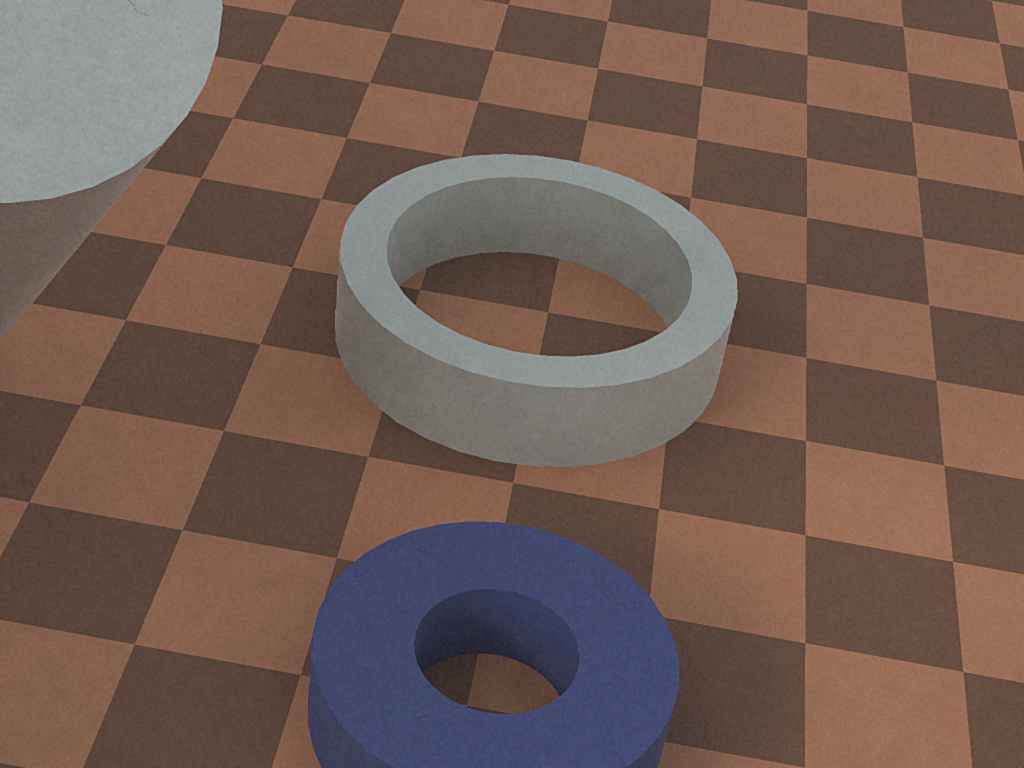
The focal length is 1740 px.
point (377, 228) camera distance:
43.1 centimeters
distance from point (377, 228) to point (637, 484):
9.2 centimeters
proximity winner point (24, 85) vs point (439, 118):
point (24, 85)
depth reading for point (637, 484):
40.4 centimeters
